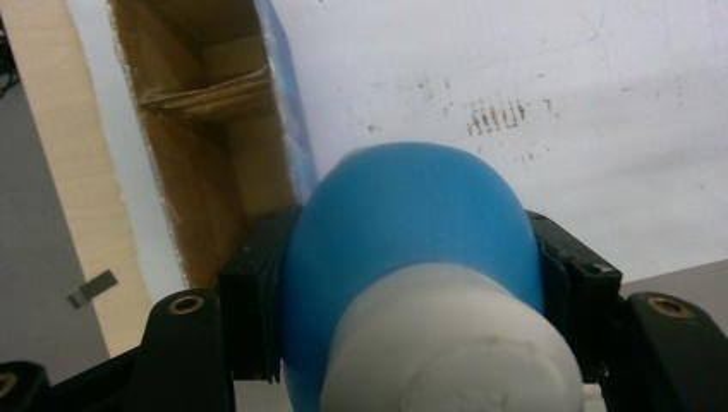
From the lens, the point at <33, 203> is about 108.5 cm away.
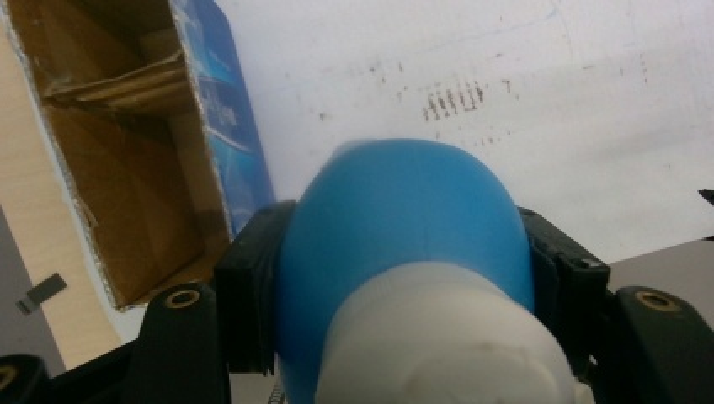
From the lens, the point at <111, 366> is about 6.5 cm away.
